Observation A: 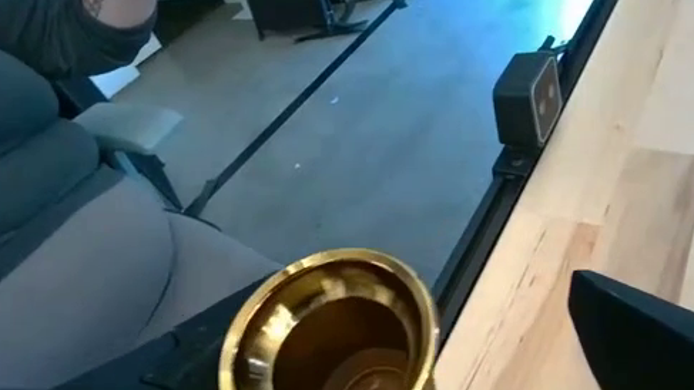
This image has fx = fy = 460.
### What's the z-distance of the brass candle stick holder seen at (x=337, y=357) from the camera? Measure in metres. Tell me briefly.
Maybe 0.085 metres.

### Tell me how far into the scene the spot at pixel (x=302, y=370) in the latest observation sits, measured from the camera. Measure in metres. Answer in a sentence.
It's roughly 0.080 metres from the lens.

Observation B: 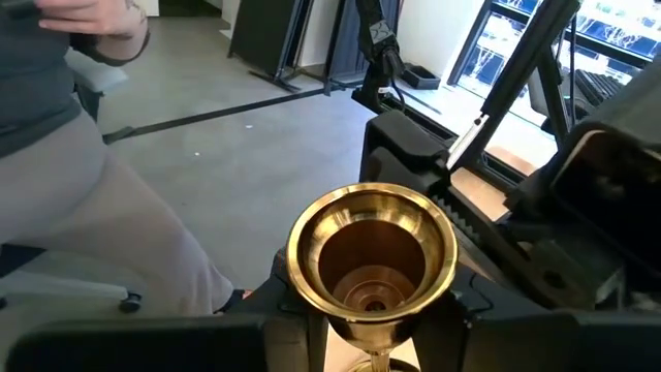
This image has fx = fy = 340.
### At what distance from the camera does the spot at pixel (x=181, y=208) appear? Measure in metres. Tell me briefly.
Roughly 1.452 metres.

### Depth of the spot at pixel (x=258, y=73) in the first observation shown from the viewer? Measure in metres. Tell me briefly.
2.614 metres.

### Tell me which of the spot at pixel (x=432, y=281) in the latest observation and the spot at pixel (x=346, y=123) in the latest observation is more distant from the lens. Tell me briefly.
Farther: the spot at pixel (x=346, y=123) in the latest observation

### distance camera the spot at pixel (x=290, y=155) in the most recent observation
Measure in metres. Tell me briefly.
About 1.971 metres from the camera.

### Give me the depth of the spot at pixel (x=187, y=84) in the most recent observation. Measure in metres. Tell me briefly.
Depth: 2.270 metres.

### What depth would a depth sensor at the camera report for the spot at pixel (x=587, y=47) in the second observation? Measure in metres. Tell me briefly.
Maybe 2.902 metres.

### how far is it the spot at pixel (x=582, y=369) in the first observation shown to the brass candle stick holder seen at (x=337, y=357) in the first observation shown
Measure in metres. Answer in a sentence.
I'd say 0.162 metres.

